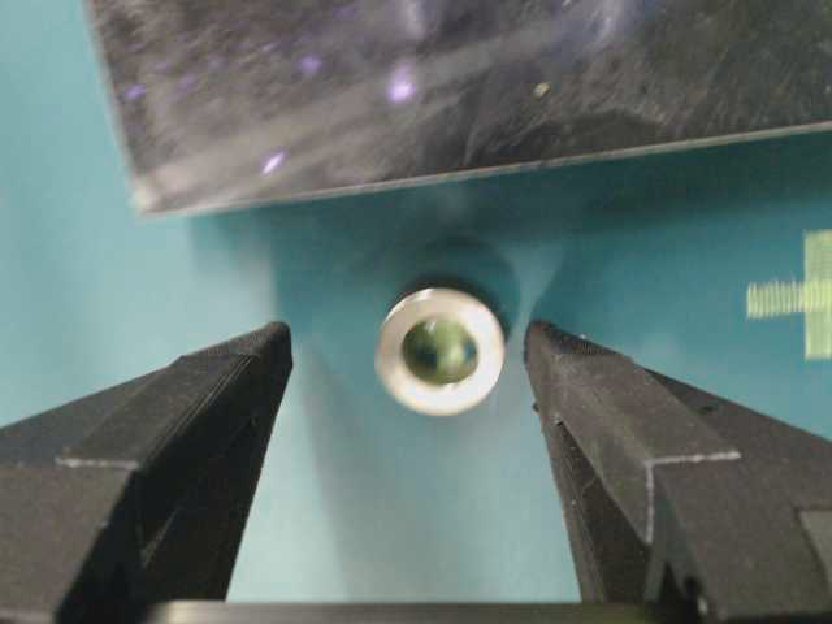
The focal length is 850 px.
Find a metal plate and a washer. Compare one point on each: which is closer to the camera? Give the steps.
Metal plate: at (455, 91), depth ~ 12.6 cm
Washer: at (441, 352), depth ~ 16.7 cm
Depths: 12.6 < 16.7
Closer: metal plate
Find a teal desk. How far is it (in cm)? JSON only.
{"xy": [391, 521], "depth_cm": 18.5}
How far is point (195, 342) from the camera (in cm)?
17.4
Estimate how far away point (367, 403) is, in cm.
17.5
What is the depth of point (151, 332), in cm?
17.4
